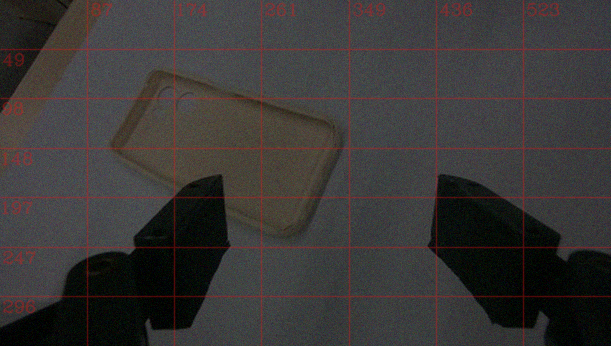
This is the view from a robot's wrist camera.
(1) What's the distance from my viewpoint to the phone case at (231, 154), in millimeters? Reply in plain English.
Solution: The range from the camera to the phone case at (231, 154) is 217 mm.
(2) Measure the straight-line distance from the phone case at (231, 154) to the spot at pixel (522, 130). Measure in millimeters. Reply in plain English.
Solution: A string stretched from the phone case at (231, 154) to the spot at pixel (522, 130) would measure 178 mm.
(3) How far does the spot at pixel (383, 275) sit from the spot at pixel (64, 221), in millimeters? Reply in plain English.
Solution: Taking depth into account, the spot at pixel (64, 221) and the spot at pixel (383, 275) are 241 mm apart.
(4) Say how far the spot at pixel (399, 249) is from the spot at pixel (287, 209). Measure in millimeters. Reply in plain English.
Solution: Straight-line distance, the spot at pixel (399, 249) to the spot at pixel (287, 209): 70 mm.
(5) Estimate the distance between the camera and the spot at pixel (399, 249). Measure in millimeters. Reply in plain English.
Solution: Seen from the camera, the spot at pixel (399, 249) lies at a depth of 171 mm.
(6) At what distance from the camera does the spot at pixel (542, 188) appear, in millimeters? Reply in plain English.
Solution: The spot at pixel (542, 188) has a depth from the camera of 161 mm.
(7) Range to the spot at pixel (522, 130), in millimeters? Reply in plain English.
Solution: Along the camera's viewing axis, the spot at pixel (522, 130) is 172 mm out.
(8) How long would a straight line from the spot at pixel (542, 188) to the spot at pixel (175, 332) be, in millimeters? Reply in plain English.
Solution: Measured point to point, the spot at pixel (542, 188) and the spot at pixel (175, 332) are 225 mm apart.
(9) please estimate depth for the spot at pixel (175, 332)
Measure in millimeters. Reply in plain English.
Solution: The distance from the camera to the spot at pixel (175, 332) is 191 mm.
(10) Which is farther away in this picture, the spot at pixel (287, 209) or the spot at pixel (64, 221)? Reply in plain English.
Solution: Depth comparison of the spot at pixel (287, 209) and the spot at pixel (64, 221): the farther is the spot at pixel (64, 221).
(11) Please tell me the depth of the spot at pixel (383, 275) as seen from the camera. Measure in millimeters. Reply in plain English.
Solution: From the lens, the spot at pixel (383, 275) is about 169 mm away.
